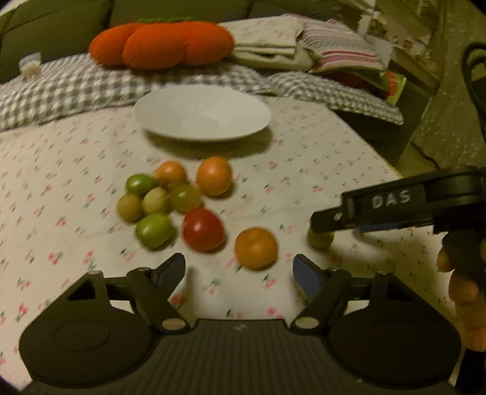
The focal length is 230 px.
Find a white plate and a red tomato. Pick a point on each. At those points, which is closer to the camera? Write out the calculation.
White plate: at (193, 113), depth ≈ 37.3 cm
Red tomato: at (203, 231), depth ≈ 18.5 cm
Comparison: 18.5 < 37.3
Answer: red tomato
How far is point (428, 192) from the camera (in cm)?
8.5
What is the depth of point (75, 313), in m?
0.054
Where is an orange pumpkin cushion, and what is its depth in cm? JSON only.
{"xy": [107, 46], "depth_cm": 31.9}
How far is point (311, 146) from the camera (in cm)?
36.9
